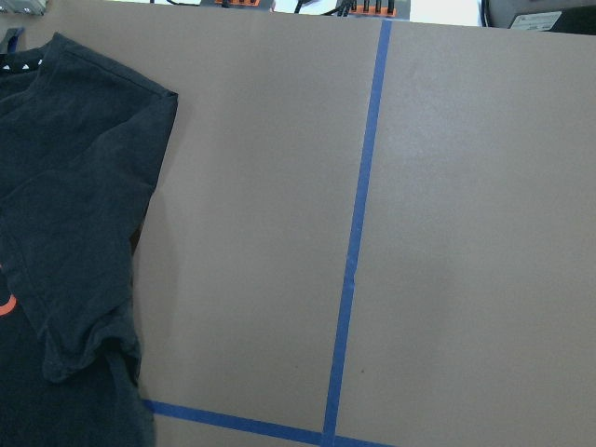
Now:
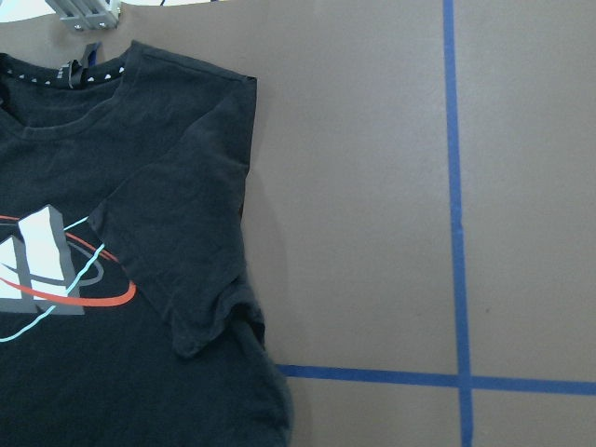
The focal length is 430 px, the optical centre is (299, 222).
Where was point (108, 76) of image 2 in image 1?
[26, 67]
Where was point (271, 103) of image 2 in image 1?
[188, 123]
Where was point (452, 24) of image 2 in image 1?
[382, 69]
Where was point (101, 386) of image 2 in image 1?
out of view
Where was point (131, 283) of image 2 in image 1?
[12, 295]
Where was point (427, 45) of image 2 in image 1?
[355, 86]
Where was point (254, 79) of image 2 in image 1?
[175, 95]
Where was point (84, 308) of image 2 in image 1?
out of view
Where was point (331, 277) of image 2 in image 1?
[216, 317]
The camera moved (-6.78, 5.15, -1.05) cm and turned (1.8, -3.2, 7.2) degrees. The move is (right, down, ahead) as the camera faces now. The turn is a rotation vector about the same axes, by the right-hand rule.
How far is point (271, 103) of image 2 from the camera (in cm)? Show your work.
Same point in image 1: (188, 123)
Lens distortion: small
Without the rotation = (188, 123) rotated by (-1.8, 3.2, -7.2) degrees = (203, 151)
Disparity in x = 203 - 271 = -68 px
Pixels from centre = 203 - 299 = -96 px
Depth = (focal length * move right - pixels from centre * move ahead) / disparity = (430 * (-6.78) - (-96) * (-1.05)) / (-68) = (-2915.4 - 100.8) / (-68) = -3016.2 / (-68) = 44.4 cm
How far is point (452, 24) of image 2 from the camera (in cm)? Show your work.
Same point in image 1: (382, 69)
Lens distortion: small
Without the rotation = (382, 69) rotated by (-1.8, 3.2, -7.2) degrees = (387, 72)
Disparity in x = 387 - 452 = -65 px
Pixels from centre = 387 - 299 = 88 px
Depth = (focal length * move right - pixels from centre * move ahead) / disparity = (430 * (-6.78) - 88 * (-1.05)) / (-65) = (-2915.4 - (-92.4)) / (-65) = -2823 / (-65) = 43.4 cm
